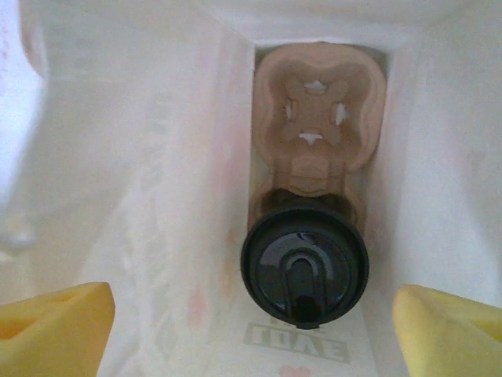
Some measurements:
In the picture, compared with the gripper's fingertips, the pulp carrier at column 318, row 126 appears higher.
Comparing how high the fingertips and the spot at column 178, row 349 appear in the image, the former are higher.
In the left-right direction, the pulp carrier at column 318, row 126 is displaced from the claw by 6.2 centimeters right.
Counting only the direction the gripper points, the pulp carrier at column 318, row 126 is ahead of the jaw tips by 22.2 centimeters.
